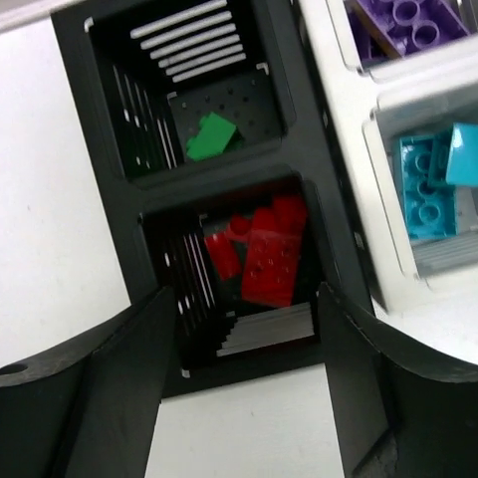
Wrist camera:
Right or left? Which way must the white container at x=377, y=110 be moved for it to appear horizontally centred in the photo?
left
To reach the white container at x=377, y=110, which is stationary, would the green brick at x=210, y=136 move closer to the camera or farther from the camera?
closer
From the gripper's fingertips, is the black container at x=109, y=119 at most 8 cm away in a straight line? Return a boolean.
false
